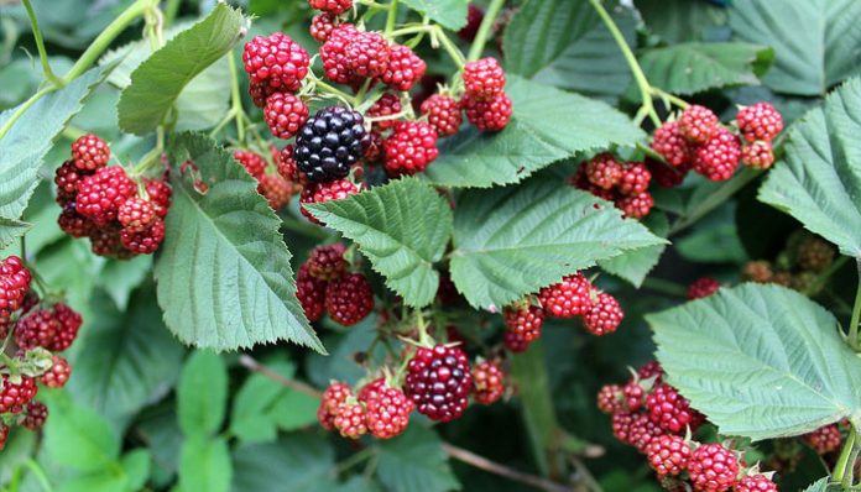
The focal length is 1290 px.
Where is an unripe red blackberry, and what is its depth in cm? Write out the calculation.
Position in the image: (439, 382)
Endpoints: (434, 346), (445, 420)
Apparent size = sqrt((445 - 434)**2 + (420 - 346)**2) = 75 px
Real size ~ 2.1 cm
Depth = focal length * real size / apparent size = 1290 * 2.1 / 75 = 36.1 cm
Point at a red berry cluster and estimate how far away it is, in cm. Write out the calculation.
Position in the image: (109, 203)
Endpoints: (66, 161), (157, 249)
Apparent size = sqrt((157 - 66)**2 + (249 - 161)**2) = 127 px
Real size ~ 3.6 cm
Depth = focal length * real size / apparent size = 1290 * 3.6 / 127 = 36.6 cm
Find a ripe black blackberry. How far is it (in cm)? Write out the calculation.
Position in the image: (330, 144)
Endpoints: (306, 174), (356, 113)
Apparent size = sqrt((356 - 306)**2 + (174 - 113)**2) = 79 px
Real size ~ 2.1 cm
Depth = focal length * real size / apparent size = 1290 * 2.1 / 79 = 34.3 cm
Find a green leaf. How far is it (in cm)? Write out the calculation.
Position in the image: (530, 137)
Endpoints: (426, 172), (624, 115)
Apparent size = sqrt((624 - 426)**2 + (172 - 115)**2) = 206 px
Real size ~ 6.2 cm
Depth = focal length * real size / apparent size = 1290 * 6.2 / 206 = 38.8 cm
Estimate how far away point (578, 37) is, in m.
0.449
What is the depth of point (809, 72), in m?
0.443
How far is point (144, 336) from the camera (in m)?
0.565
